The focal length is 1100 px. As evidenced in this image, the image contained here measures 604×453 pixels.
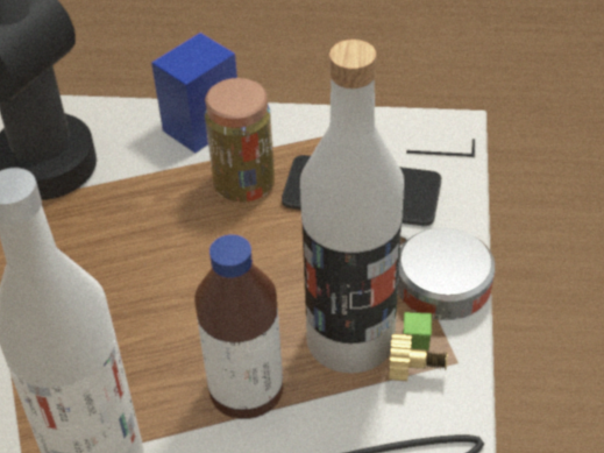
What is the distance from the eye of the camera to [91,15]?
2.688m

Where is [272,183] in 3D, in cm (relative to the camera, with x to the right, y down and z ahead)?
(-2.8, -4.1, 106.3)

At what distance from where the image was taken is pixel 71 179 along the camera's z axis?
106.2 centimetres

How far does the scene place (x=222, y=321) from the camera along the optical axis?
80.2 cm

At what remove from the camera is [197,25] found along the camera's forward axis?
2.649 m

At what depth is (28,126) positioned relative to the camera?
102.4 centimetres

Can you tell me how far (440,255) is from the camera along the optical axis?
0.958m

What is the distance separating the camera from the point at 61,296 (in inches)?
27.41

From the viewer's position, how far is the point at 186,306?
972 mm

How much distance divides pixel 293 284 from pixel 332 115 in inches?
10.43

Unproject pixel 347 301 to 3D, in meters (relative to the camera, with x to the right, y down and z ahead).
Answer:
(0.035, 0.058, 0.849)

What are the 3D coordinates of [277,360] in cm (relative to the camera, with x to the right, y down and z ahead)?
(-1.9, 10.5, 86.2)

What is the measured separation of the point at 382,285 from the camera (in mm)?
848

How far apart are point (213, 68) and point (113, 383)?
0.398 meters
